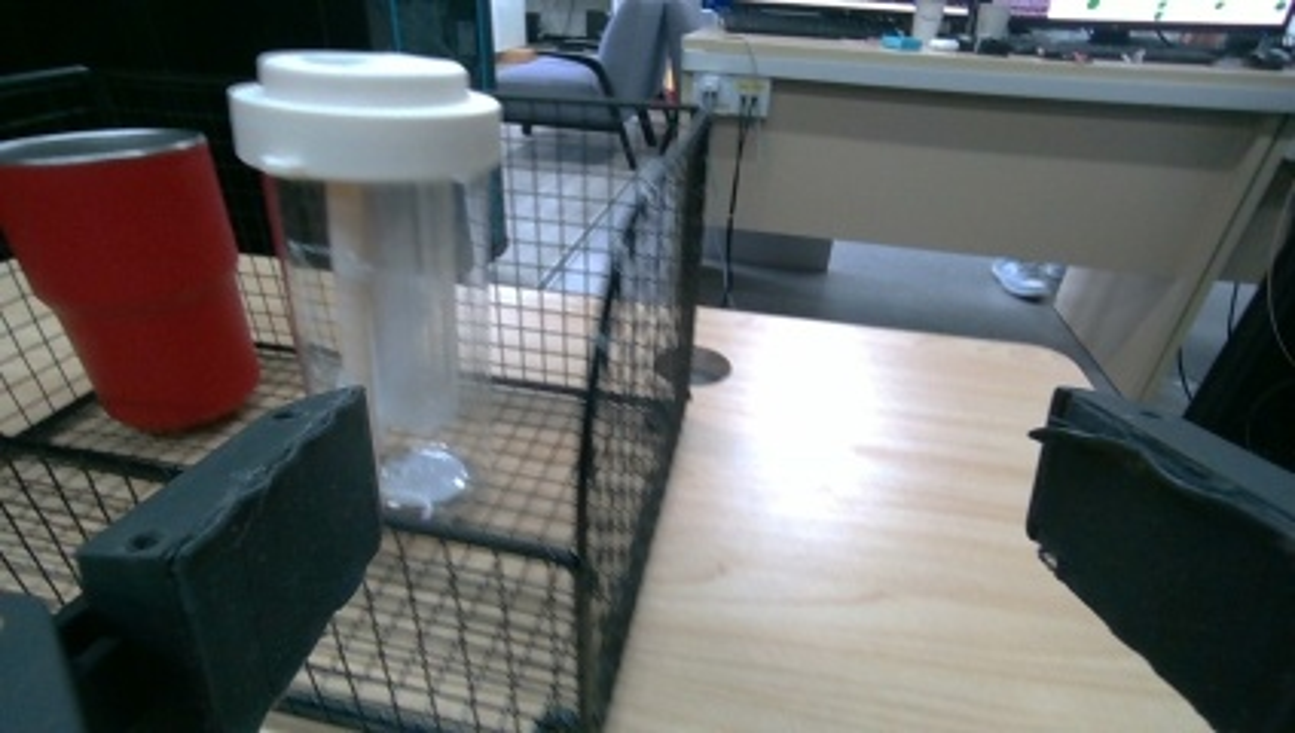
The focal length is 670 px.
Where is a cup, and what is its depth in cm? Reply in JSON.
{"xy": [145, 276], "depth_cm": 28.7}
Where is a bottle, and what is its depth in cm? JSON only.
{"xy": [380, 288], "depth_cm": 21.8}
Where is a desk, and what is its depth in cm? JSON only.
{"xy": [978, 151], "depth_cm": 141.9}
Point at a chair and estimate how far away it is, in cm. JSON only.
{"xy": [612, 59], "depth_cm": 322.1}
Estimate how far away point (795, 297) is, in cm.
205.3
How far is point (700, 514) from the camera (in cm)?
30.8
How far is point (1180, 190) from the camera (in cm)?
138.4
